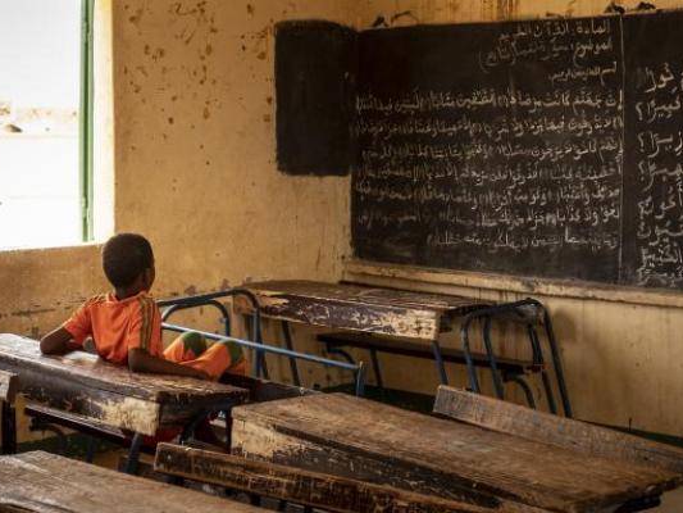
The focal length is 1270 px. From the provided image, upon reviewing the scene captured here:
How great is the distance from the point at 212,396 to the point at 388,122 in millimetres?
3238

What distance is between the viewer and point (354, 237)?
6.96 metres

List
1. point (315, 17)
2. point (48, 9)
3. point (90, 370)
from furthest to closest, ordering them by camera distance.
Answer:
1. point (315, 17)
2. point (48, 9)
3. point (90, 370)

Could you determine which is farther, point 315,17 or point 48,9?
point 315,17

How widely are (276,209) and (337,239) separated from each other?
0.47 metres

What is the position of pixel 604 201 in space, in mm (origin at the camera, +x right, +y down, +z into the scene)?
(1229, -255, 6007)

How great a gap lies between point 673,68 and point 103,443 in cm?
310

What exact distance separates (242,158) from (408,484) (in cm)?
352

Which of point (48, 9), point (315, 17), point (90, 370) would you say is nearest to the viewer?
point (90, 370)

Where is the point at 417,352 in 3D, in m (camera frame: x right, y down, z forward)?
(0.37, 0.47, 6.28)

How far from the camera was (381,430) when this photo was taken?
3.42 metres

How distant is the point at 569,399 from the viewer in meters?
6.23

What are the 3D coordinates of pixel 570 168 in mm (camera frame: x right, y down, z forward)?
(1091, -418, 6099)

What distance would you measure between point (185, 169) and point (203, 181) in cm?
14

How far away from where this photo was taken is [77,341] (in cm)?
440

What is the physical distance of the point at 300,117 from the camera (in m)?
6.66

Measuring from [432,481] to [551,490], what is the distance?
328 millimetres

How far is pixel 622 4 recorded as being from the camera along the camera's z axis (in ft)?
19.4

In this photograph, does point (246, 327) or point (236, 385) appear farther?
point (246, 327)

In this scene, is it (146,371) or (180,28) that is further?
(180,28)

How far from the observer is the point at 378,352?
272 inches

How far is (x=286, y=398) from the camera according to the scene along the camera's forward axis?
4106 mm

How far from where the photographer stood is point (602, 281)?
604 centimetres
